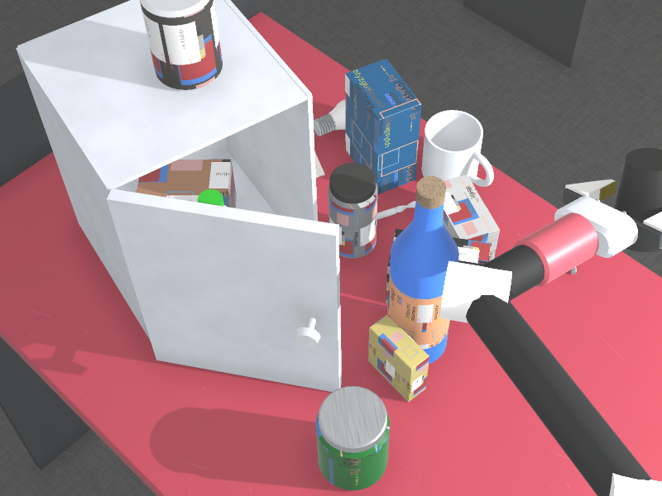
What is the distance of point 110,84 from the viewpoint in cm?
110.0

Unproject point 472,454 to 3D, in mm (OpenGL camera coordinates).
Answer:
(166, -241, -1186)

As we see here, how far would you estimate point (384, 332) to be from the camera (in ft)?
3.907

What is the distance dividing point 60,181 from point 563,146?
1.380 metres

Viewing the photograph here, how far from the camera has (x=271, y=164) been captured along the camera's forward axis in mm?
1308

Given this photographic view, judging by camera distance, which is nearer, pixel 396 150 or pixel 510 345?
pixel 510 345

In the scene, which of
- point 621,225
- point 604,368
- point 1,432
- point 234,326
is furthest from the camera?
point 1,432

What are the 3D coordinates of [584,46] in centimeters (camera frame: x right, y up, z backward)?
(66.0, 52.5, -264.1)

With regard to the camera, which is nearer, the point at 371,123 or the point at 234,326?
the point at 234,326

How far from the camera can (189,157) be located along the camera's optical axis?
1.425 meters

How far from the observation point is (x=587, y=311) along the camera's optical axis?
1.299 metres

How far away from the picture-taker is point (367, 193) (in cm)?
125.3

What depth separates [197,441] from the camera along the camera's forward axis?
47.29 inches

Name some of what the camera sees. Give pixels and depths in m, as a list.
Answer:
- bottle [422, 270]: 1.100 m
- mug [454, 138]: 1.443 m

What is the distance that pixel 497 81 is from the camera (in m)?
2.572

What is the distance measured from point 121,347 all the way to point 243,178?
30.5 centimetres

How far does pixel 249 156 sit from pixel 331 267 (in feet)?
1.323

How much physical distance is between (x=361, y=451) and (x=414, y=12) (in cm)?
186.5
